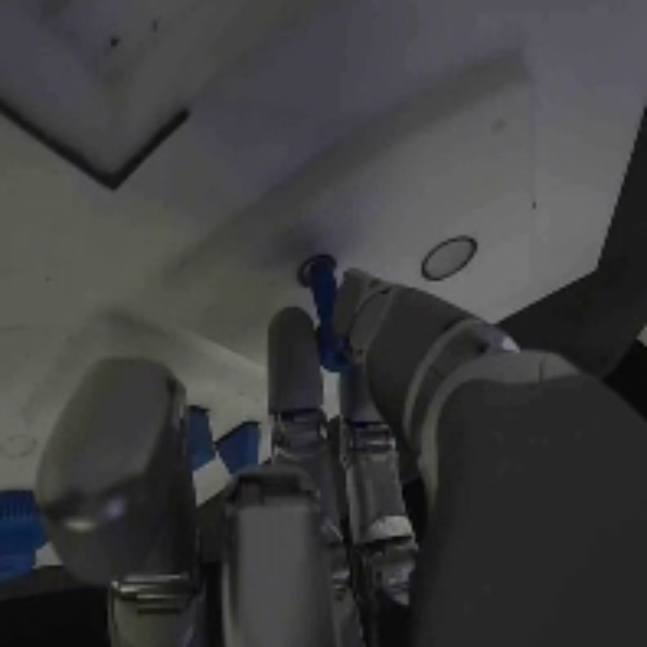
the small blue peg at (325, 289) camera distance (centimetres) = 14
point (419, 31) distance to camera (centimetres) = 9
closest to lens, point (625, 24) or point (151, 63) = point (151, 63)
point (171, 266) distance from viewpoint (centimetres) = 12
